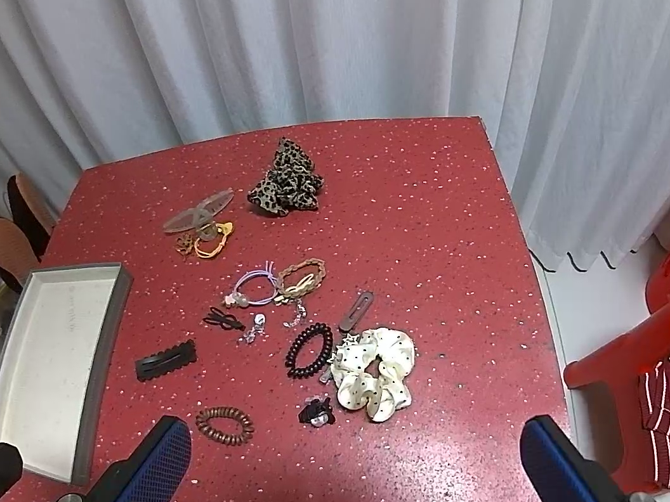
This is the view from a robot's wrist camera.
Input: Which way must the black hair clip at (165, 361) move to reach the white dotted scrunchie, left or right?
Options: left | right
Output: right
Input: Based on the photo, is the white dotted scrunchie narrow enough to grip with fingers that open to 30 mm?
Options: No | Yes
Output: No
